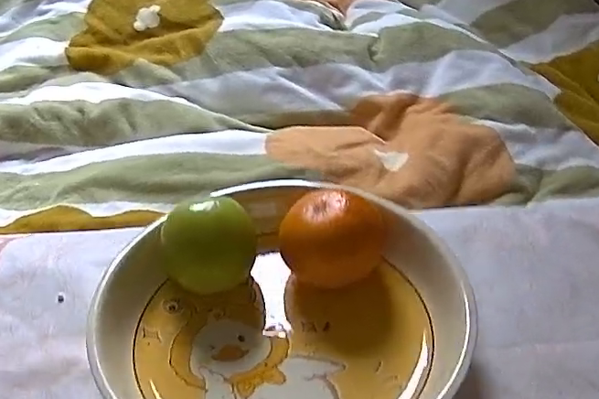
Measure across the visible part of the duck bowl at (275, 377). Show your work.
Real span ≈ 19.6 cm
Edges: (87, 330), (475, 330)
Span in the image = 475 − 87 = 388 px
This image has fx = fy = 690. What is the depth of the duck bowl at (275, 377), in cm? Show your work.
Distance from the camera = focal length × real span / span in the image = 690 × 19.6 / 388 = 34.9 cm
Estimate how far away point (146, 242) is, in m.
0.392
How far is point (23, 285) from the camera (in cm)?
42.5
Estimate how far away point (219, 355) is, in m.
0.365
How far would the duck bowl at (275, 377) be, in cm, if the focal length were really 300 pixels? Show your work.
Distance from the camera = focal length × real span / span in the image = 300 × 19.6 / 388 = 15.2 cm
